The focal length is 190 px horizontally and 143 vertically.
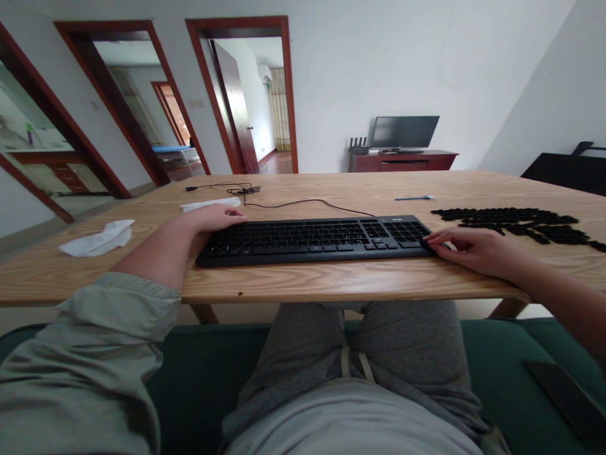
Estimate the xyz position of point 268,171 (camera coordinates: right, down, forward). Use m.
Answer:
(-0.821, -1.777, 4.648)

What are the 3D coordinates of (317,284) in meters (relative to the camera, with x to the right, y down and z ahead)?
(0.022, 0.107, 0.278)

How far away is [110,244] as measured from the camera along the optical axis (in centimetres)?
38.9

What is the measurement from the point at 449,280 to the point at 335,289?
165 mm

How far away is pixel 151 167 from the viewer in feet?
8.551

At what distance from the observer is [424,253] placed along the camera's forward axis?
1.065 feet

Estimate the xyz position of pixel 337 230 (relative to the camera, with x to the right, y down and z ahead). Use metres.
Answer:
(0.068, 0.007, 0.381)

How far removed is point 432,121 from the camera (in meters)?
2.045

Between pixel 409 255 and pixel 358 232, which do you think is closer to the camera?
pixel 409 255

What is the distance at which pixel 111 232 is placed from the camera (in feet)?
1.391

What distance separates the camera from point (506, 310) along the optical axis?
0.670 metres

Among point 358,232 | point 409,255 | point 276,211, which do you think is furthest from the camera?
point 276,211

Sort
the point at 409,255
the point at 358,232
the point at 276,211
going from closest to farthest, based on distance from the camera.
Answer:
the point at 409,255 < the point at 358,232 < the point at 276,211

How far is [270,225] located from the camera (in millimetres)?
404

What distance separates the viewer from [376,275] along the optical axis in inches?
11.42

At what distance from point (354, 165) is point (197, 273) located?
92.21 inches

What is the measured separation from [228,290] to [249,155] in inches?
125.49

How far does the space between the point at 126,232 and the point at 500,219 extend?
820mm

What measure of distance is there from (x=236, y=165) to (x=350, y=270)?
2907 millimetres

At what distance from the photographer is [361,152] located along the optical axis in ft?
7.422

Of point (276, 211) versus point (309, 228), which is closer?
point (309, 228)

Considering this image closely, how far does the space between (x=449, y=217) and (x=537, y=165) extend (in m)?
2.391
